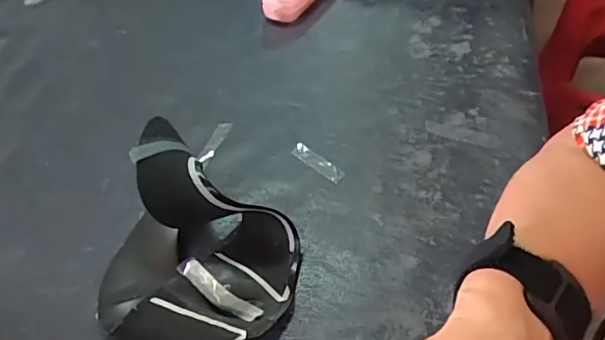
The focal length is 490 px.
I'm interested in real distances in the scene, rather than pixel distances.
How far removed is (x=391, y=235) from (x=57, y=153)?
353 millimetres

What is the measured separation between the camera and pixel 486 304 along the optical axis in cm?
18.2

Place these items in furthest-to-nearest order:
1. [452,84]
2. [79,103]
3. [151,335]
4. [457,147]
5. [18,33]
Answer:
[18,33] → [79,103] → [452,84] → [457,147] → [151,335]

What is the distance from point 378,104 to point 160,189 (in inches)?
9.47

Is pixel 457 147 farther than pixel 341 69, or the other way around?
pixel 341 69

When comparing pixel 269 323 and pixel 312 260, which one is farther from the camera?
pixel 312 260

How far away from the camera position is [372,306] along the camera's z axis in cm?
37.2

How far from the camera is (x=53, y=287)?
0.415 meters

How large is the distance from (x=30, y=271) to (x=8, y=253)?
35 mm

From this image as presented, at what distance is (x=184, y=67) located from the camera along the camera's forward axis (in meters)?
0.540

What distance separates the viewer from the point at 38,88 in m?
0.595

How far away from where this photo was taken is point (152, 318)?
34.7 centimetres

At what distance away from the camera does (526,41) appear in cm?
54.0

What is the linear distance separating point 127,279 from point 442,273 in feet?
0.834

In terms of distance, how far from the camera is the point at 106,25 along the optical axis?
25.83 inches

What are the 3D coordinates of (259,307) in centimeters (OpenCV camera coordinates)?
(-3.3, 10.5, 37.4)

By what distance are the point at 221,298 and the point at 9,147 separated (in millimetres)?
329

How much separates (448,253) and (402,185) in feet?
0.251

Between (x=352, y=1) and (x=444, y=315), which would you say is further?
(x=352, y=1)

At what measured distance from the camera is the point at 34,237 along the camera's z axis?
1.479 feet

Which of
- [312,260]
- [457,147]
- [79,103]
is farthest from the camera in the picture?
[79,103]

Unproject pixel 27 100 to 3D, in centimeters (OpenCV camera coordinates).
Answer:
(-32.4, -8.2, 58.5)

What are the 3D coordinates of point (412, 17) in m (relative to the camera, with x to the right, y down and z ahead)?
(0.130, -0.180, 0.574)
